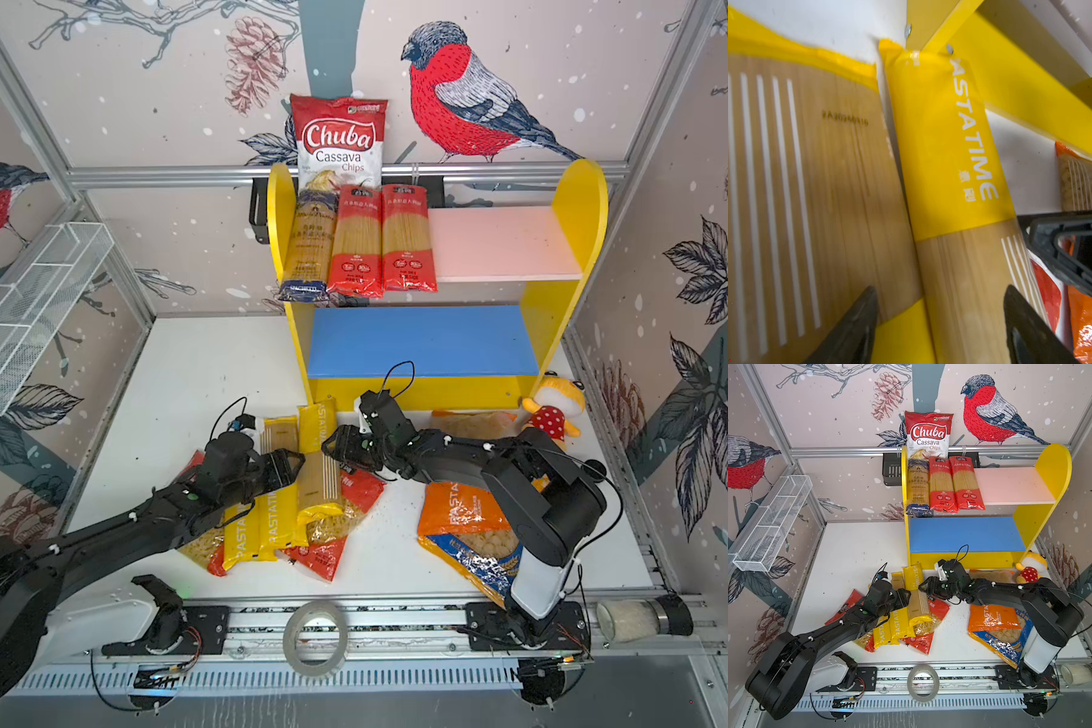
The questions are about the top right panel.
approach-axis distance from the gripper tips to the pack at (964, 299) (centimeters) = 1.3
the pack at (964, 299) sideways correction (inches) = 0.6 to the right
